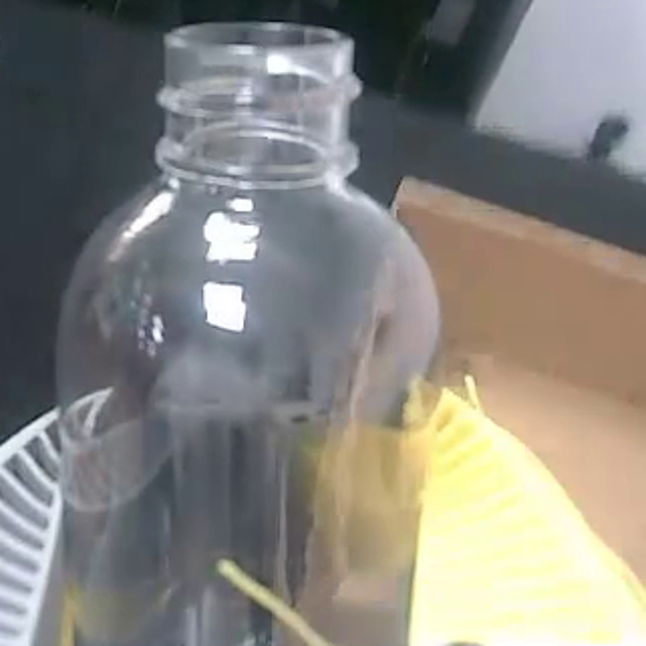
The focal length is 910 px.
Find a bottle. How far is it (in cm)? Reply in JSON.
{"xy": [248, 329], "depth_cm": 8.6}
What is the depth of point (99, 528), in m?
0.095
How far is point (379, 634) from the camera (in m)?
0.095
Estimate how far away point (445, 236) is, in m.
0.355
